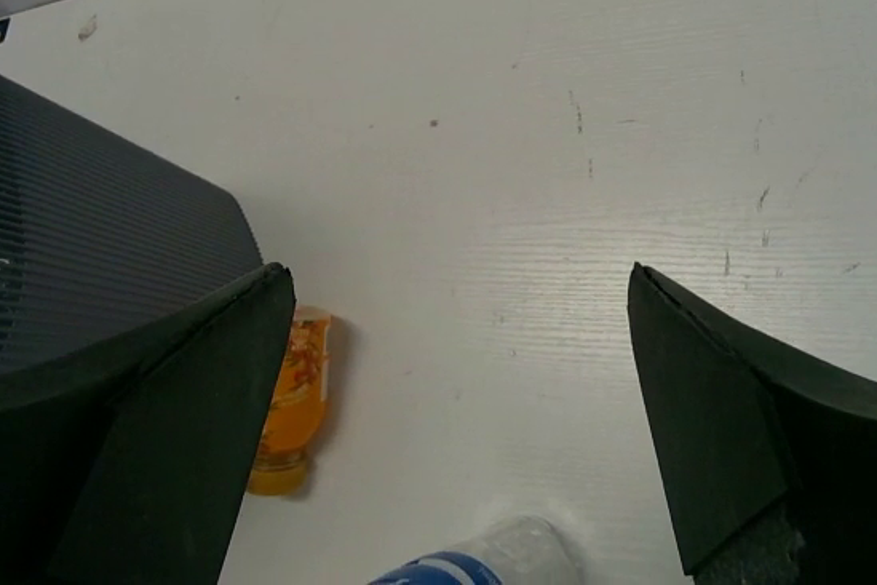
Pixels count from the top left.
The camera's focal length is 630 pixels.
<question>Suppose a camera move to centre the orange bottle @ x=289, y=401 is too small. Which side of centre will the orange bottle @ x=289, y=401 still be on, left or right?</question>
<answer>left</answer>
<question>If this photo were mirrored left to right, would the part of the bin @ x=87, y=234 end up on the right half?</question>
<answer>yes</answer>
